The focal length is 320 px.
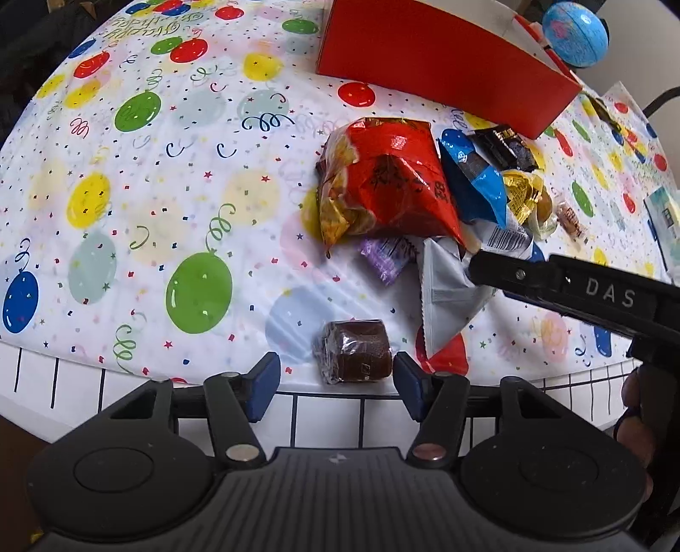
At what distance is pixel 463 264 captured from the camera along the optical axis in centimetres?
16.6

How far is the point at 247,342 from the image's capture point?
0.17 meters

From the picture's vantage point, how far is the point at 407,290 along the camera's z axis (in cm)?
20.2

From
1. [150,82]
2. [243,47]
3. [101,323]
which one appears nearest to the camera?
[101,323]

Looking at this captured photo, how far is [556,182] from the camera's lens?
0.987 feet

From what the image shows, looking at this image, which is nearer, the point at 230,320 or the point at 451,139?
the point at 230,320

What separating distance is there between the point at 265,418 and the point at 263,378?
0.183 ft

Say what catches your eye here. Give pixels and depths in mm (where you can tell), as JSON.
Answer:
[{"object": "blue globe", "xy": [573, 33]}, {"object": "brown wrapped cake", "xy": [352, 356], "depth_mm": 147}, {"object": "purple sweet", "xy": [386, 254], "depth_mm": 190}]

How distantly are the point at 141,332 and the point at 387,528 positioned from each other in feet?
0.55

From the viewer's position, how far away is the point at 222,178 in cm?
20.1

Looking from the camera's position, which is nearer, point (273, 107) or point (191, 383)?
point (191, 383)

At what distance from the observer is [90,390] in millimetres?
136

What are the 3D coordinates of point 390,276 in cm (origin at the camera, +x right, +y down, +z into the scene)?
(3.2, -0.4, 18.9)

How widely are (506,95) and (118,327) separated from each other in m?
0.39

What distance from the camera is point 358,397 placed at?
0.568 feet

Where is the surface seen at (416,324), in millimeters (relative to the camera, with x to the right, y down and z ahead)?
(50, 26, 196)

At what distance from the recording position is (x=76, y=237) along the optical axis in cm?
16.2

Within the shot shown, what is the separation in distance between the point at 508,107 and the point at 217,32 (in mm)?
341
